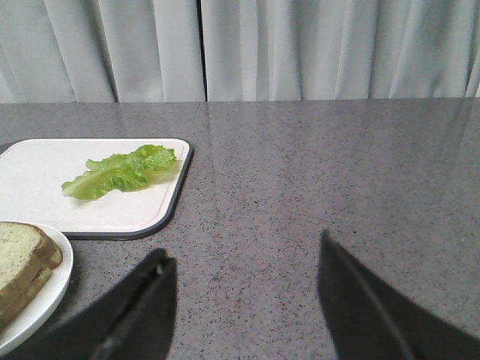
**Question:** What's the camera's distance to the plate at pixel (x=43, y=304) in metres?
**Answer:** Roughly 0.340 m.

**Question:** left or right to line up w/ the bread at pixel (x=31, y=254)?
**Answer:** Left.

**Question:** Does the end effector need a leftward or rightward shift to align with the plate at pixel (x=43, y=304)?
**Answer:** Left.

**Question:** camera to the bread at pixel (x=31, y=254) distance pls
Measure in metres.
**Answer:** Roughly 0.357 m.

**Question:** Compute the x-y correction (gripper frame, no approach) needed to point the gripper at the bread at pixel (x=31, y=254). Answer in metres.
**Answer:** Left by 0.202 m, down by 0.129 m.

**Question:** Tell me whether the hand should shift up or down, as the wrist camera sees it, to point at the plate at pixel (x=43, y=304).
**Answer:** Down.

